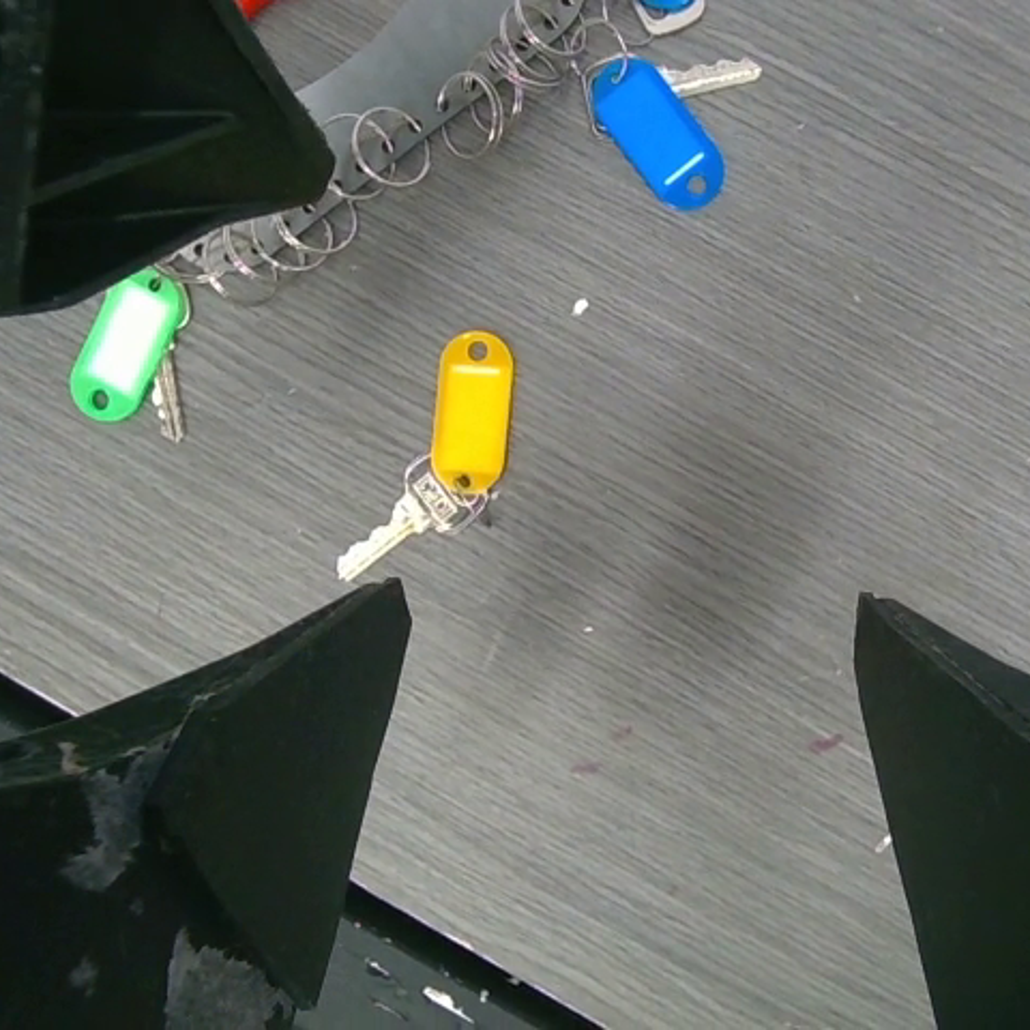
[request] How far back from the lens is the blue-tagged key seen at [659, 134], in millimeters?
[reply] It's roughly 244 mm from the lens.
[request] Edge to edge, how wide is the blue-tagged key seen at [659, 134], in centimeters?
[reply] 2.2 cm, roughly.
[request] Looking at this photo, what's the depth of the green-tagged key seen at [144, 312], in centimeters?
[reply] Depth: 25.2 cm.
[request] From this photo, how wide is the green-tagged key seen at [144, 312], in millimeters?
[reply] Looks like 22 mm.
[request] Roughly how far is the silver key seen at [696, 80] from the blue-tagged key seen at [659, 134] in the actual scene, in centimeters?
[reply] About 2.0 cm.
